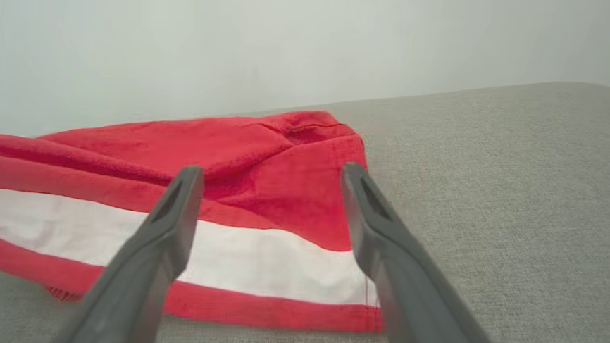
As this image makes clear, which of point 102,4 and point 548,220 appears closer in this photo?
point 548,220

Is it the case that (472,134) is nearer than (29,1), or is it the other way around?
(472,134)

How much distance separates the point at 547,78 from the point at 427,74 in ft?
0.70

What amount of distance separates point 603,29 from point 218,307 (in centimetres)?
73.4

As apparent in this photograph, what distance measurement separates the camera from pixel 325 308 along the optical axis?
0.639 feet

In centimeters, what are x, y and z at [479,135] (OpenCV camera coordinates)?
(16.5, -3.4, 33.7)

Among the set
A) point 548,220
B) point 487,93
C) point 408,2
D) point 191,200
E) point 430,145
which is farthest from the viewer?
point 408,2

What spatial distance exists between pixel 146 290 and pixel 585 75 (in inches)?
30.95

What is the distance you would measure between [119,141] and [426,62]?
544 millimetres

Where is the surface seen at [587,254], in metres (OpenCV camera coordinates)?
(0.169, 0.050, 0.217)

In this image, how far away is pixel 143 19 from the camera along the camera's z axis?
23.43 inches

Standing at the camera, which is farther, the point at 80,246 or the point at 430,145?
the point at 430,145

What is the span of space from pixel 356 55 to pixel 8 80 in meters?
0.74

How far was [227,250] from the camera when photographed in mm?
203

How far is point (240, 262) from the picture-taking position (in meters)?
0.20

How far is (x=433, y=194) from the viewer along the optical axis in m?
0.27

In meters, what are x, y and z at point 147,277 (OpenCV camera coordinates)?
(-0.033, 0.022, 0.071)

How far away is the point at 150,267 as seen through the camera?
73mm

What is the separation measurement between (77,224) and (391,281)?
0.20 meters

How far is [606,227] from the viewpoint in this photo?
0.23 meters

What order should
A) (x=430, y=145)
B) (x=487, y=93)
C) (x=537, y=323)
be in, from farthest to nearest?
(x=487, y=93)
(x=430, y=145)
(x=537, y=323)

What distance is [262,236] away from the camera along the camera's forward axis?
0.676 feet

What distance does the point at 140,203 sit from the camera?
8.38 inches
